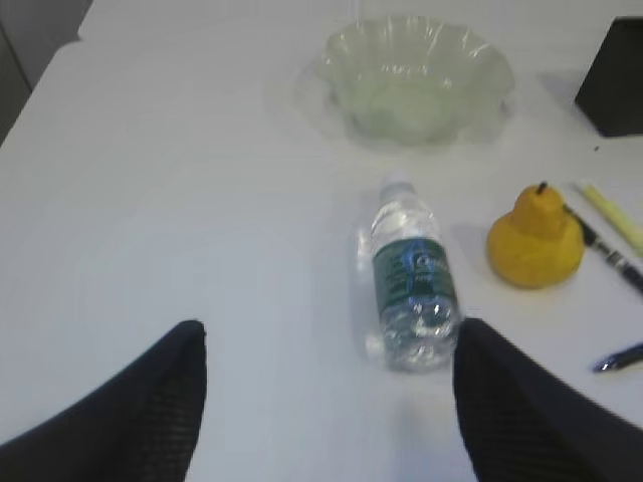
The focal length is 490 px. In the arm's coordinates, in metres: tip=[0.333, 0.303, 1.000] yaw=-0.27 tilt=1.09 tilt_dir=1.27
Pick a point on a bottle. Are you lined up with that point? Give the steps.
Bottle: at (420, 318)
Where the gripper would land if lowered vertically: below the picture
Error right in the picture ≈ 0.078 m
Error up in the picture ≈ 0.120 m
Picture right, in the arm's axes = (cos(yaw), sin(yaw)) = (cos(-0.27), sin(-0.27)) = (0.964, -0.267)
Picture up, in the arm's axes = (-sin(yaw), cos(yaw)) = (0.267, 0.964)
Move = error right × picture right + error up × picture up = 0.078 × (0.964, -0.267) + 0.120 × (0.267, 0.964) = (0.107, 0.095) m
New position = tip + move = (0.333, 0.303) + (0.107, 0.095) = (0.440, 0.398) m
Length of the move = √(0.107² + 0.095²) = 0.143 m
Lined up (within 0.02 m)? 0.143 ≥ 0.02, so no
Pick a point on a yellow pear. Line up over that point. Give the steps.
Yellow pear: at (534, 243)
Where the gripper would land if lowered vertically: below the picture
Error right in the picture ≈ 0.176 m
Error up in the picture ≈ 0.192 m
Picture right, in the arm's axes = (cos(yaw), sin(yaw)) = (cos(-0.27), sin(-0.27)) = (0.964, -0.267)
Picture up, in the arm's axes = (-sin(yaw), cos(yaw)) = (0.267, 0.964)
Move = error right × picture right + error up × picture up = 0.176 × (0.964, -0.267) + 0.192 × (0.267, 0.964) = (0.221, 0.138) m
New position = tip + move = (0.333, 0.303) + (0.221, 0.138) = (0.554, 0.441) m
Length of the move = √(0.221² + 0.138²) = 0.261 m
Lined up to begin with (within 0.02 m)? 0.261 ≥ 0.02, so no
